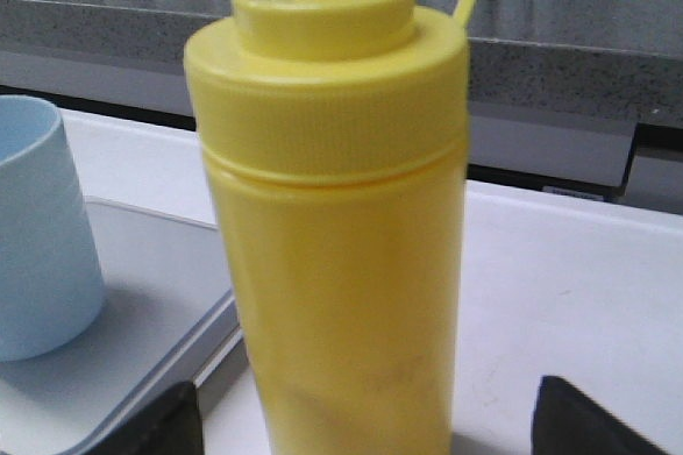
Question: Poking the cup so it drifts toward the bottle at pixel (329, 101): left or right side, as the camera sees it?
Answer: left

Question: Scanning the photo from its right edge to its left, does the centre come after or before the cup?
Answer: before

Question: Taking the top-left corner as the origin, which would have the minimum y pixel coordinate, the cup or the bottle at pixel (329, 101)?
Answer: the bottle

Question: In OpenGL-style texture coordinates with v = 0 at the bottom of the image, which has the greater v, the bottle at pixel (329, 101) or the cup?
Answer: the bottle

Question: Would the lens need a longer focus distance for the bottle at pixel (329, 101) than for the cup?
Answer: no

Question: If you ran a tape measure from the lens to each object, which of the cup or the bottle at pixel (329, 101) would give the smaller reading?
Answer: the bottle

